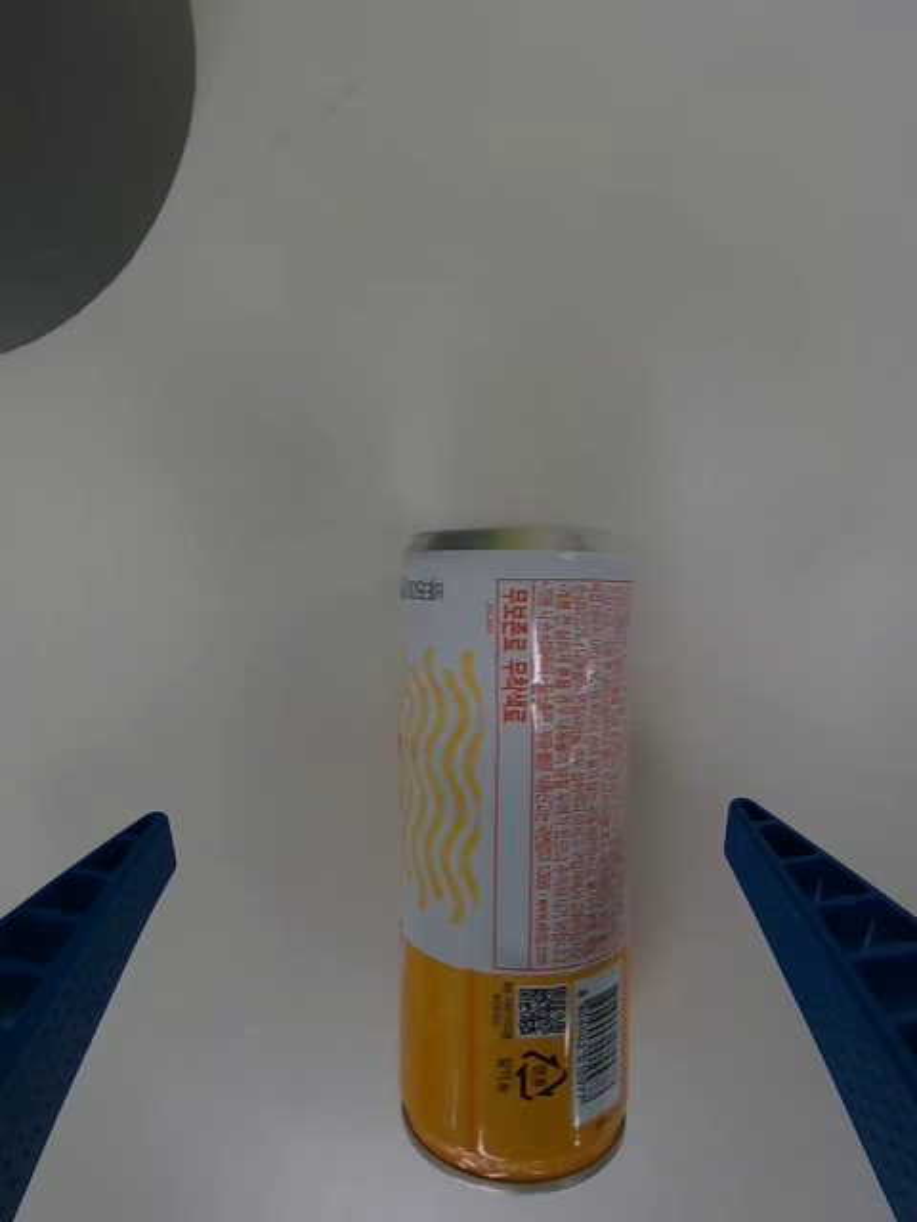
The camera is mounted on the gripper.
will need to grip the slim can, how wide is it
(Unit: cm)
=> about 4.8 cm
What would a ruler say the slim can is, lengthwise in cm?
=> about 13.1 cm
camera to the slim can distance pls
(Unit: cm)
=> about 14.7 cm
